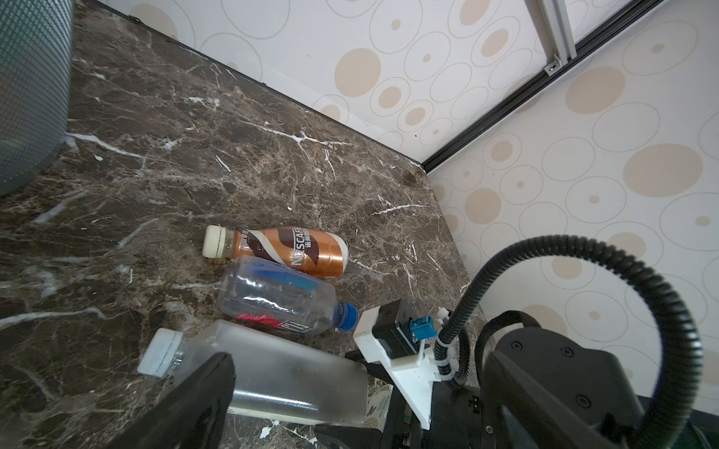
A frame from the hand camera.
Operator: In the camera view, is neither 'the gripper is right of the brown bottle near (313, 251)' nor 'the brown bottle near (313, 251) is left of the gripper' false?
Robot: yes
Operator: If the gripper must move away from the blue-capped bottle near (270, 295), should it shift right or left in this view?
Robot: right
